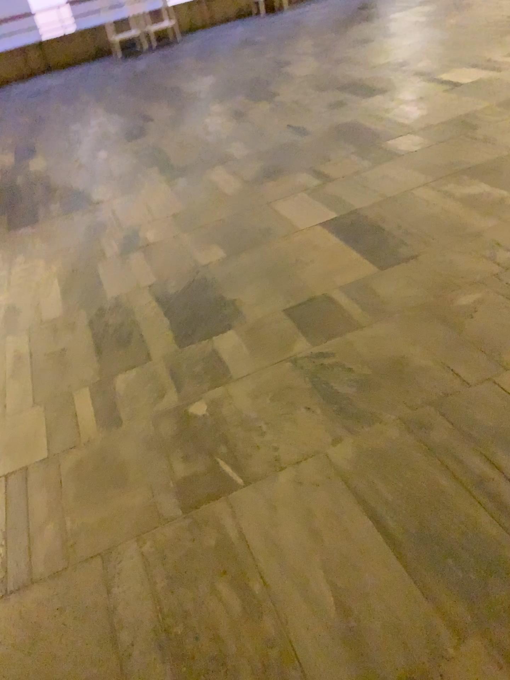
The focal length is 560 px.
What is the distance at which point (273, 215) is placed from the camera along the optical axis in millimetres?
3025

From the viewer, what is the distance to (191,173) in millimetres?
3895

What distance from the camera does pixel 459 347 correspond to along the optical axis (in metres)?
1.84

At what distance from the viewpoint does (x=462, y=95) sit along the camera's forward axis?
413cm

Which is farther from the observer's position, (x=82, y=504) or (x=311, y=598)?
(x=82, y=504)

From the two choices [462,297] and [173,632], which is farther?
[462,297]

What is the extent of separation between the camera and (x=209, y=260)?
9.03ft

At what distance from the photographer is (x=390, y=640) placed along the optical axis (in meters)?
1.17

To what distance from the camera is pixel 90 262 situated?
9.90ft

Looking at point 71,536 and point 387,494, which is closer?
point 387,494

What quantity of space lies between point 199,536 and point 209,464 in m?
0.24

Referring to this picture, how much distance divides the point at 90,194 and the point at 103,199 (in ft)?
0.70

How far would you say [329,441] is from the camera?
1.65 m

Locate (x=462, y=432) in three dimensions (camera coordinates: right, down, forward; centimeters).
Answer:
(58, 28, 156)

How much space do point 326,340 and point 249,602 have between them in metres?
1.00

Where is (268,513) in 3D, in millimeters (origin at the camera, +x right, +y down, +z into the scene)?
(38, 473, 1480)

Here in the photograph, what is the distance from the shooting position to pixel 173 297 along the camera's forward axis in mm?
2533

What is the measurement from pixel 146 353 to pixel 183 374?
24cm

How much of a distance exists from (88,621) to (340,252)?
70.3 inches

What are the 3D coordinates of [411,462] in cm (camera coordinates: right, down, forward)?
(43, 35, 152)

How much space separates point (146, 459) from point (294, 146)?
2852 mm

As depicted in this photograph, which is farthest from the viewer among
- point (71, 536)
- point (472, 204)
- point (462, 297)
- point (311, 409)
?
point (472, 204)

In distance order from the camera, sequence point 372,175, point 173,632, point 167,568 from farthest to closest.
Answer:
point 372,175
point 167,568
point 173,632
